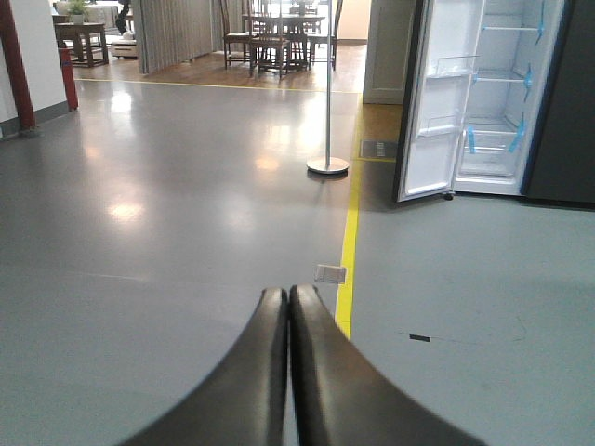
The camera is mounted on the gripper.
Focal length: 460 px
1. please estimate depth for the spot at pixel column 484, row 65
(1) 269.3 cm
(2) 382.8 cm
(1) 269.3 cm
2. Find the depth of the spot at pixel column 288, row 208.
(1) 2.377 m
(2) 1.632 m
(1) 2.377 m
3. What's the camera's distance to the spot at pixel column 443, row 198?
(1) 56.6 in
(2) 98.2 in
(2) 98.2 in
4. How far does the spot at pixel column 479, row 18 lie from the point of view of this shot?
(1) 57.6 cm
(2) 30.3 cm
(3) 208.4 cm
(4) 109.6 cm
(3) 208.4 cm
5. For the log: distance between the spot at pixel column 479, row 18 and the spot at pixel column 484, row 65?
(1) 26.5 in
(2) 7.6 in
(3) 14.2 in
(1) 26.5 in
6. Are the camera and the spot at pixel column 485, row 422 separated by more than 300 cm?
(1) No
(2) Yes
(1) No
